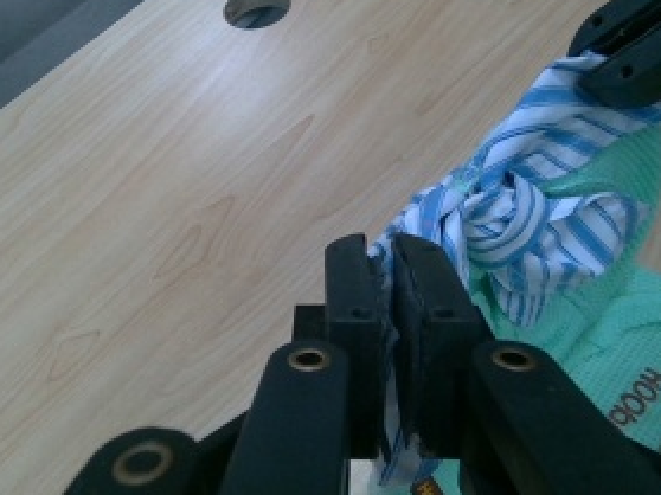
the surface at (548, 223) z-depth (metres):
0.131
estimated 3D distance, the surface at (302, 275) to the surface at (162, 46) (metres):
0.211
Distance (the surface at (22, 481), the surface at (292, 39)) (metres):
0.294
